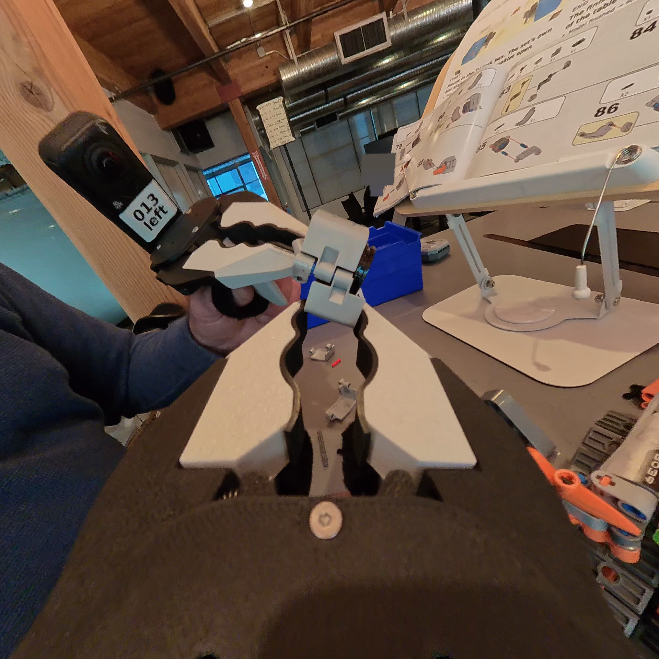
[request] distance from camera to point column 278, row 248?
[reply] roughly 15.3 cm
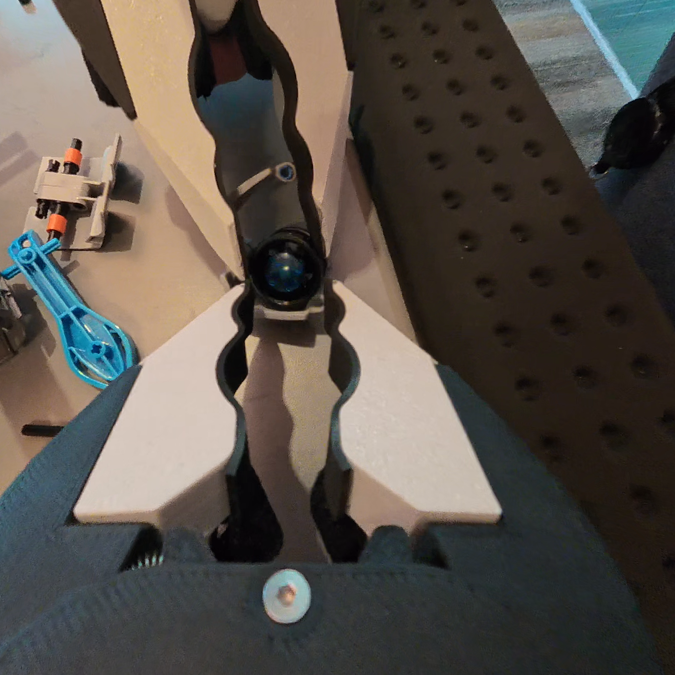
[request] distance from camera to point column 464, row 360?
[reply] roughly 16.0 cm
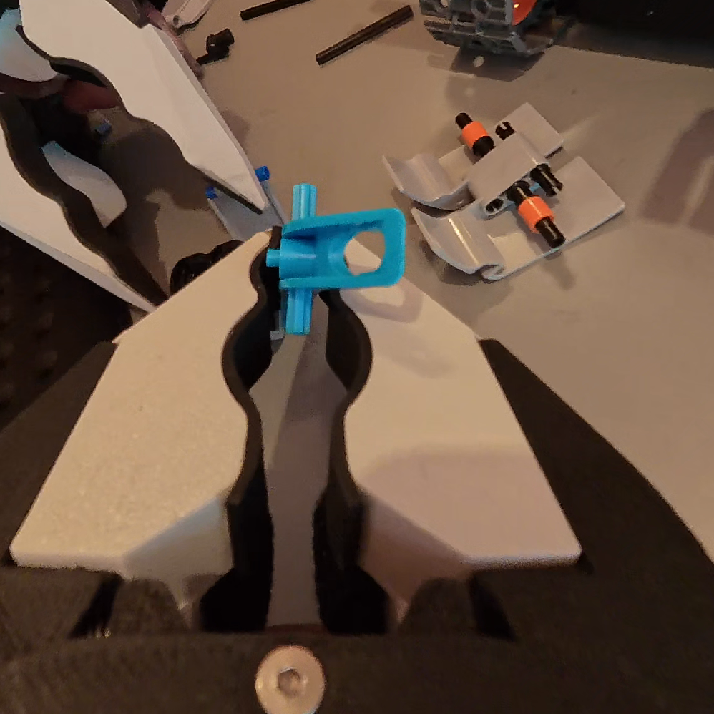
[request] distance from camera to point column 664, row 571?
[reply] roughly 7.0 cm
